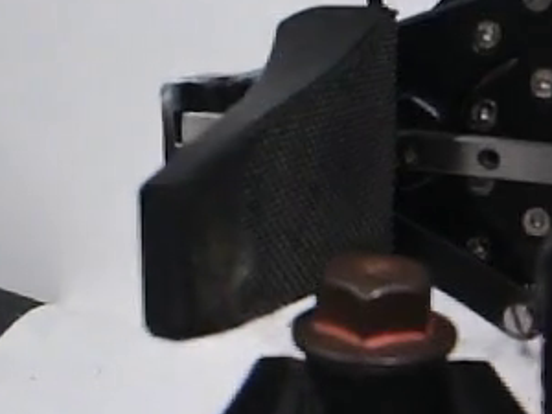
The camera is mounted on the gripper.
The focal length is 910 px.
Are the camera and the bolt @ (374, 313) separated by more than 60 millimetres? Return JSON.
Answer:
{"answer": true}
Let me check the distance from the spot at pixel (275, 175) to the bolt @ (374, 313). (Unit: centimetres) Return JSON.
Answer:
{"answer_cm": 2.6}
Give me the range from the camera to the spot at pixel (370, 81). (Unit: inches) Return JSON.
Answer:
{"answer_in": 5.8}
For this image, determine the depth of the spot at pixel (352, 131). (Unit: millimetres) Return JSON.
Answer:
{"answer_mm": 144}
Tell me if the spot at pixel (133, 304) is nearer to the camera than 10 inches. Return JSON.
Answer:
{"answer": false}
